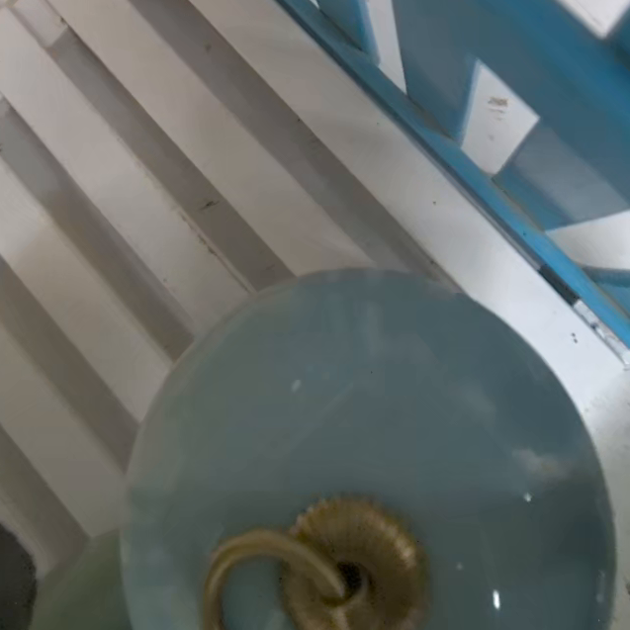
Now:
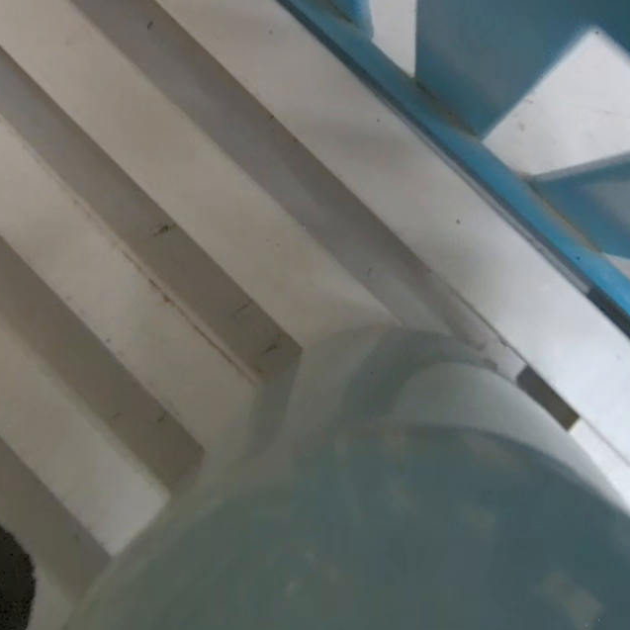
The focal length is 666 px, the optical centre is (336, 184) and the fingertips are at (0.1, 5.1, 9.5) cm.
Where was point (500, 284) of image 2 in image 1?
[463, 250]
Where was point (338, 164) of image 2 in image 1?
[346, 155]
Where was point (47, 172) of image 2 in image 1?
[128, 153]
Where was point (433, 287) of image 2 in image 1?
[411, 251]
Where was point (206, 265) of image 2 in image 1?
[245, 231]
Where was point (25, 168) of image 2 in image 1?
[111, 149]
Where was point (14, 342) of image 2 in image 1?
[94, 280]
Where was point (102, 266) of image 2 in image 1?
[163, 224]
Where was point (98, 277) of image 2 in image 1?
[160, 232]
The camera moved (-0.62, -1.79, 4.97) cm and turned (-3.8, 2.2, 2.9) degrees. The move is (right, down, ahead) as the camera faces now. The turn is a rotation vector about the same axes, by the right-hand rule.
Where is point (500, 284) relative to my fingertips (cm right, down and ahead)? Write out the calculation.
Same point in image 1: (463, 250)
Lens distortion: small
With the camera's turn undone = (463, 250) rotated by (3.8, -2.2, -2.9) degrees = (438, 200)
Shift in y = 200 - 284 = -84 px
Pixels from centre = 200 - 184 = 16 px
Depth = (focal length * move down - pixels from centre * move ahead) / shift = (666 * (-1.79) - 16 * 4.97) / (-84) = (-1192.14 - 79.52) / (-84) = -1271.66 / (-84) = 15.1 cm
Right of the camera ~ 3.7 cm
Down from the camera ~ 2.1 cm
From the fingertips = (right, down, depth) - fingertips = (3.7, 2.1, 15.1) - (0.1, 5.1, 9.5) = (3.6, -3.0, 5.6) cm
Would the fingertips close on that exact spot? no
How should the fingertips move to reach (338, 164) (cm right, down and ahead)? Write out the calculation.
Same point in image 1: (346, 155)
Lens distortion: small
With the camera's turn undone = (346, 155) rotated by (3.8, -2.2, -2.9) degrees = (318, 111)
Shift in y = 111 - 164 = -53 px
Pixels from centre = 111 - 184 = -73 px
Depth = (focal length * move down - pixels from centre * move ahead) / shift = (666 * (-1.79) - (-73) * 4.97) / (-53) = (-1192.14 - (-362.81)) / (-53) = -829.33 / (-53) = 15.6 cm
Right of the camera = (x - centre x) * depth / focal length = (338 - 336) * 15.6 / 666 = 0.0 cm
Down from the camera = (y - centre y) * depth / focal length = (164 - 184) * 15.6 / 666 = -0.5 cm
From the fingertips = (right, down, depth) - fingertips = (0.0, -0.5, 15.6) - (0.1, 5.1, 9.5) = (-0.1, -5.6, 6.1) cm
Would the fingertips close on that exact spot? no
